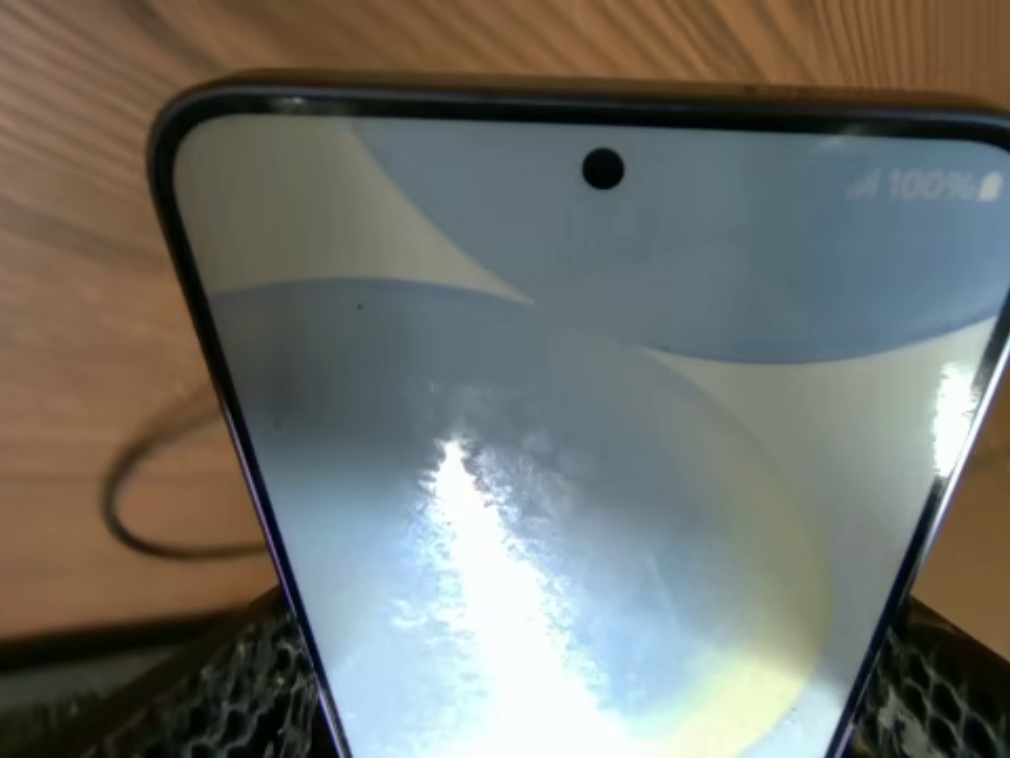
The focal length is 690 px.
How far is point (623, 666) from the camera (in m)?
0.086
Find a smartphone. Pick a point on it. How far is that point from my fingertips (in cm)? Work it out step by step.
Where the fingertips would meet: at (596, 623), depth ~ 9.5 cm
Smartphone: at (609, 318), depth ~ 6.3 cm
Forward = object depth - fingertip depth = 6.3 - 9.5 = -3.2 cm
Right of the fingertips ~ 0.2 cm
Down from the fingertips ~ -3.9 cm
Straight-line distance = sqrt(forward**2 + right**2 + down**2) = sqrt((-3.2)**2 + 0.2**2 + (-3.9)**2) = 5.0 cm
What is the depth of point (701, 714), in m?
0.091
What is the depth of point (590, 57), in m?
0.202
